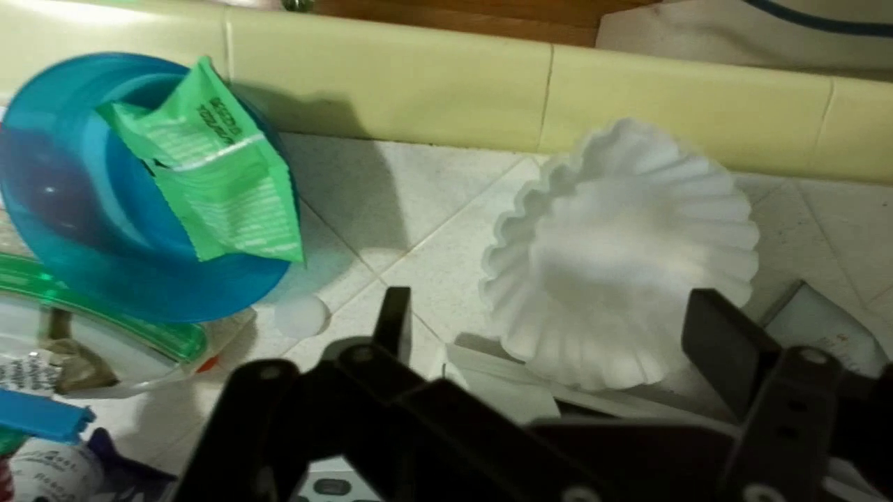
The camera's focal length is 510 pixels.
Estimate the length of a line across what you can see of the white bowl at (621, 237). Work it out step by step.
Actual size ≈ 13.3 cm
Edge pixels: (519, 360), (715, 164)
Size in the image = √((715 - 519)² + (360 - 164)²) = 277 px
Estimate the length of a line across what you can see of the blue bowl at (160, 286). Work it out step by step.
Actual size ≈ 11.9 cm
Edge pixels: (57, 64), (192, 322)
Size in the image = √((192 - 57)² + (322 - 64)²) = 291 px
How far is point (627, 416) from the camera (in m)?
0.280
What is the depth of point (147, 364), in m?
0.242
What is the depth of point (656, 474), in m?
0.084
